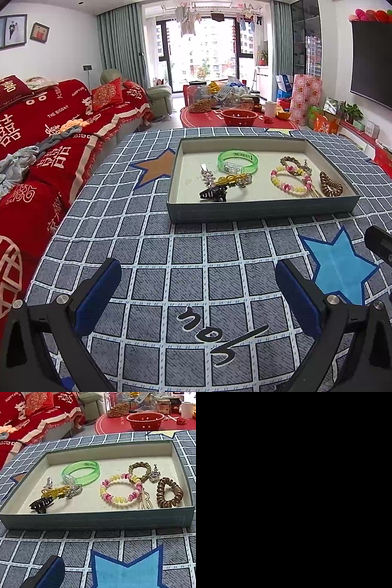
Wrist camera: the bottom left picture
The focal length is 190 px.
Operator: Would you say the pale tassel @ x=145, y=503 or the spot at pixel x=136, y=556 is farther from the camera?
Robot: The pale tassel @ x=145, y=503.
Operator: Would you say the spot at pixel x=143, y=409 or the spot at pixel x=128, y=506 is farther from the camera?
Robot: The spot at pixel x=143, y=409.
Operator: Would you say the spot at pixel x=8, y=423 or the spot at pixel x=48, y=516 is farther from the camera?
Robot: The spot at pixel x=8, y=423.
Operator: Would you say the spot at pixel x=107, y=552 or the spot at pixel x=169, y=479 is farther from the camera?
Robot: The spot at pixel x=169, y=479.
